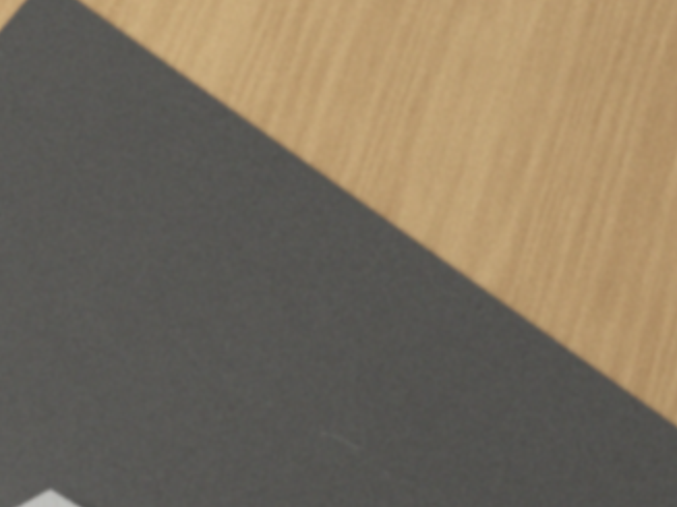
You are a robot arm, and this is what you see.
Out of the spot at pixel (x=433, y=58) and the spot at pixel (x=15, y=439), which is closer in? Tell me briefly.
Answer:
The spot at pixel (x=15, y=439) is closer to the camera.
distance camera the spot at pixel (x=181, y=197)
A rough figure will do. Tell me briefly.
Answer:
The spot at pixel (x=181, y=197) sits about 41 centimetres away.
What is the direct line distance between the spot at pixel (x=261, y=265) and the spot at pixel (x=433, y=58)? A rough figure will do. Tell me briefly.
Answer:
Around 10 centimetres, point to point.
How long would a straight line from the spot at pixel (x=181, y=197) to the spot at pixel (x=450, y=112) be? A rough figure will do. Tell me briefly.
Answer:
My estimate is 10 centimetres.
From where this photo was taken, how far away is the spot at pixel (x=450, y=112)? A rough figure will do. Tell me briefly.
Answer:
About 45 centimetres.
